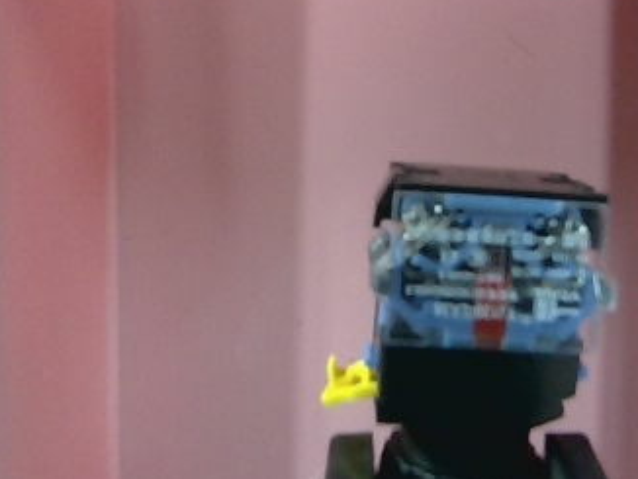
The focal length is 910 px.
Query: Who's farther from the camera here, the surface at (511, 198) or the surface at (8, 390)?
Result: the surface at (8, 390)
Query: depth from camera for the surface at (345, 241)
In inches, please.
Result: 11.3 inches
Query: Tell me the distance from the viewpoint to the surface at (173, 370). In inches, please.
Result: 11.6 inches
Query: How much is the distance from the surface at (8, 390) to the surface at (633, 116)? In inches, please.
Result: 7.7 inches
